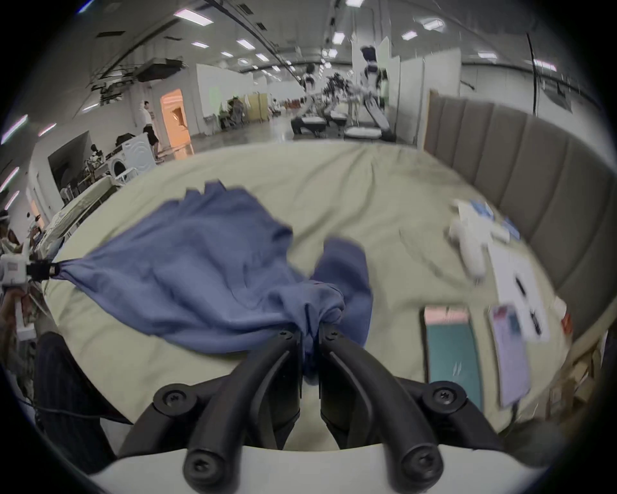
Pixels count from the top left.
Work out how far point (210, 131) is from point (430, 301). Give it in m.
8.010 meters.

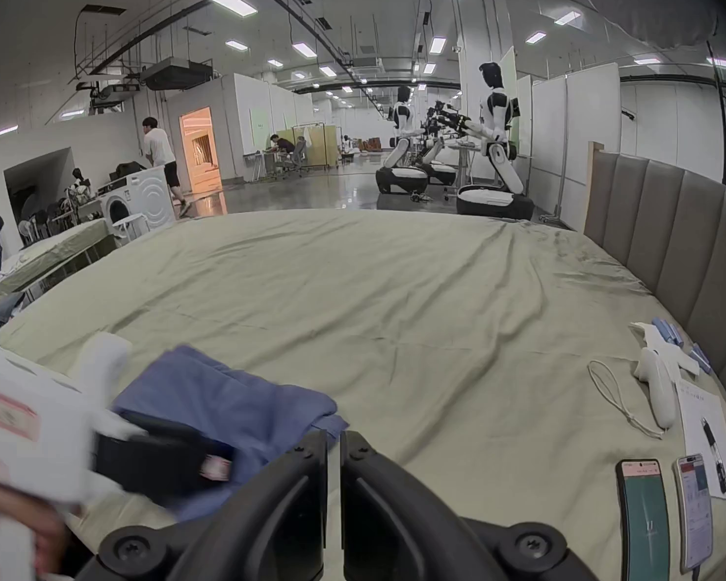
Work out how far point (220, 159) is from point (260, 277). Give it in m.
7.769 meters.

